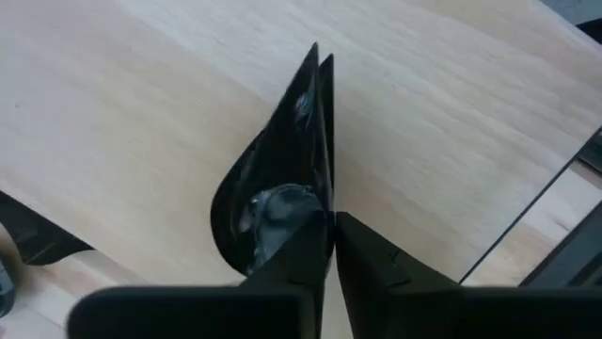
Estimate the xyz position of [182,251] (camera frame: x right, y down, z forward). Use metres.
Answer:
(-0.057, 0.039, 0.146)

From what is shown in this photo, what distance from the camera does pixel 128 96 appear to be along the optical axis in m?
0.132

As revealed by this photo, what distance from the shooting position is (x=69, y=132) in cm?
13.8

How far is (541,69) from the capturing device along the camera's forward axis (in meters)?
0.117

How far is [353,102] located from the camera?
0.125 metres

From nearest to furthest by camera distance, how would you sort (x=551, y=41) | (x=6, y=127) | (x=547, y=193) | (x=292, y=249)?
(x=292, y=249) → (x=551, y=41) → (x=6, y=127) → (x=547, y=193)

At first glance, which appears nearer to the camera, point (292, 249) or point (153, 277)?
point (292, 249)

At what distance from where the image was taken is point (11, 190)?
0.482ft

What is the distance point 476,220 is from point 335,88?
0.084 m

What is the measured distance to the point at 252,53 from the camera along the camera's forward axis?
12.4 cm

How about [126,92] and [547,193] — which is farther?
[547,193]

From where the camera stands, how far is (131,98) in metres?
0.132

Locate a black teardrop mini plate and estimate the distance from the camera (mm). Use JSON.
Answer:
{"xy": [268, 202], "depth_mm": 109}

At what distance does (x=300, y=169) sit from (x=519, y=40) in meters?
0.097

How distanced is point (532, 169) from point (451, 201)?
0.035m

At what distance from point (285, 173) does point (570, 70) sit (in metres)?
0.116

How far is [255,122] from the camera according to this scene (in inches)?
5.13

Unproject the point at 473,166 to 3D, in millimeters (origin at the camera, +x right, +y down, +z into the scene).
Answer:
(73, -2, 127)
